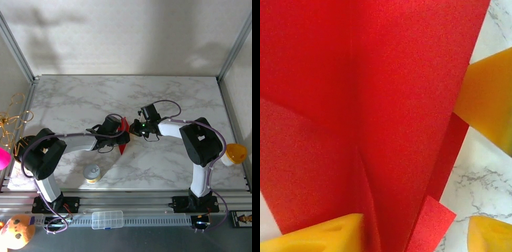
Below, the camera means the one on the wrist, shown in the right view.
To grab the red paper at (370, 108), do I steer left or right? Answer: Left.
